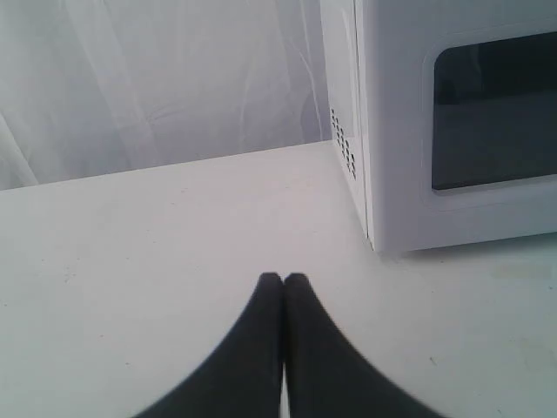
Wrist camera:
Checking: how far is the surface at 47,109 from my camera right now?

The camera sees the surface at 47,109 at a depth of 66.7 centimeters.

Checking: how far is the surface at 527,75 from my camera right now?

The camera sees the surface at 527,75 at a depth of 29.8 centimeters.

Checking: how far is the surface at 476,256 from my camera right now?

The camera sees the surface at 476,256 at a depth of 39.1 centimeters.

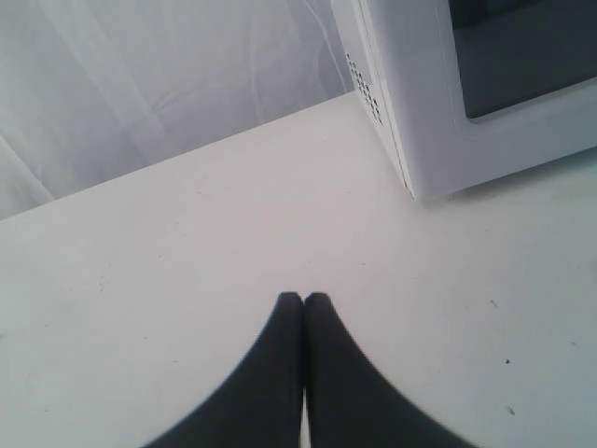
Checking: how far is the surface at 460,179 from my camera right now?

The camera sees the surface at 460,179 at a depth of 35.9 centimeters.

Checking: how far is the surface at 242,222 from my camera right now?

The camera sees the surface at 242,222 at a depth of 47.0 centimeters.

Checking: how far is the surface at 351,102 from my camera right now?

The camera sees the surface at 351,102 at a depth of 65.2 centimeters.

